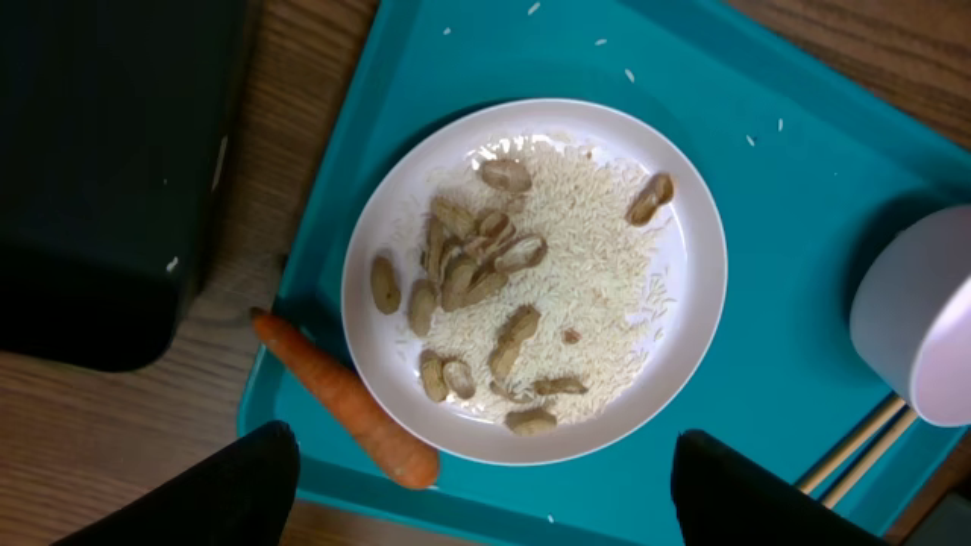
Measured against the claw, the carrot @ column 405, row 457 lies left.
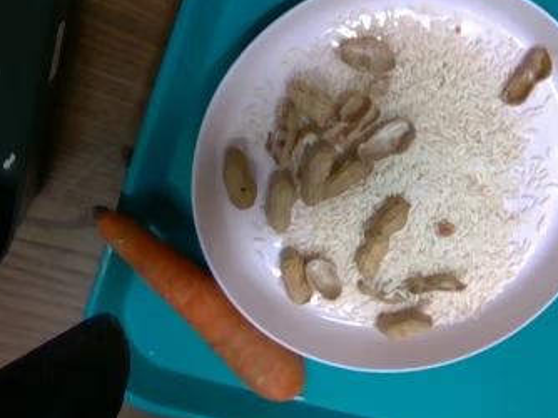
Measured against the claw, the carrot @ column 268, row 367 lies left.
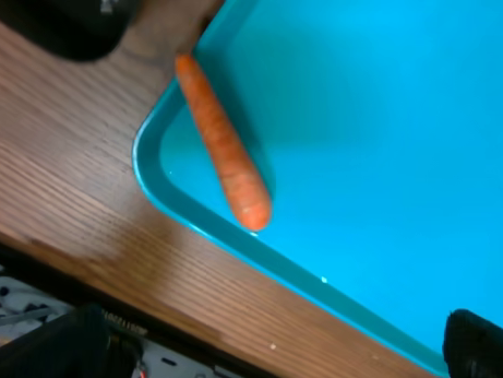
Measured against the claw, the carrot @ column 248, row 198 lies left.
